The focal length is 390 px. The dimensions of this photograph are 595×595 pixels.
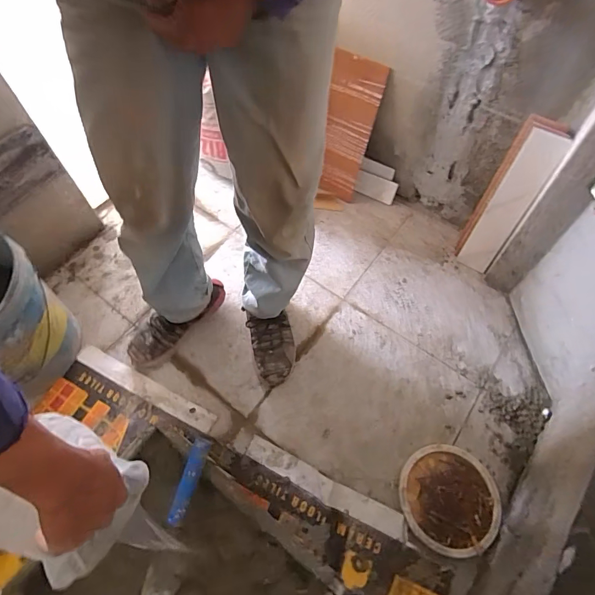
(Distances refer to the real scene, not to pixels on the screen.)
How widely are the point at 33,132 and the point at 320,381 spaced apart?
0.885 meters

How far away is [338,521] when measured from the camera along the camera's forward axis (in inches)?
31.44

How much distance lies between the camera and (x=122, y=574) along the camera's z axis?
73.3 cm

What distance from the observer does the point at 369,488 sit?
828 mm

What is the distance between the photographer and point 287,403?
92.6cm

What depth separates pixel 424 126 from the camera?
996 mm

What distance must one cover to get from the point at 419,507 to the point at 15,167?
114.7 cm

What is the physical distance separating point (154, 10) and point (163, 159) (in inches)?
7.53

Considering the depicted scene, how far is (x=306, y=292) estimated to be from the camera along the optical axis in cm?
106.3

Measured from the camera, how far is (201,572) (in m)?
0.722

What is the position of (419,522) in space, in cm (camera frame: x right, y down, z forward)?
(24.2, 44.8, 78.9)

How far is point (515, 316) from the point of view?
3.320 ft

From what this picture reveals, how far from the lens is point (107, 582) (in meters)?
0.722

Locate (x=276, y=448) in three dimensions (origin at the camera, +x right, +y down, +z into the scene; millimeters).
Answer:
(-47, 335, 869)

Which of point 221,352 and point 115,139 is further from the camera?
point 221,352

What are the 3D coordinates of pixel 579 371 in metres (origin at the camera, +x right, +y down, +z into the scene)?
(0.581, 0.151, 0.807)

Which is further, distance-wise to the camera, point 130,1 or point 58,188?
point 58,188

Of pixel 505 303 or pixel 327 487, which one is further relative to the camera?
pixel 505 303

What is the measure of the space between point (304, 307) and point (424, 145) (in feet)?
1.804

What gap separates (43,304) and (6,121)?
398 millimetres

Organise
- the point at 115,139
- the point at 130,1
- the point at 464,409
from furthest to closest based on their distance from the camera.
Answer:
the point at 464,409, the point at 115,139, the point at 130,1

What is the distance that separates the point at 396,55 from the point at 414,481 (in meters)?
0.964

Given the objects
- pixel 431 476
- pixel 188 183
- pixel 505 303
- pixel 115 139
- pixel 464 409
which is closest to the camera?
pixel 115 139
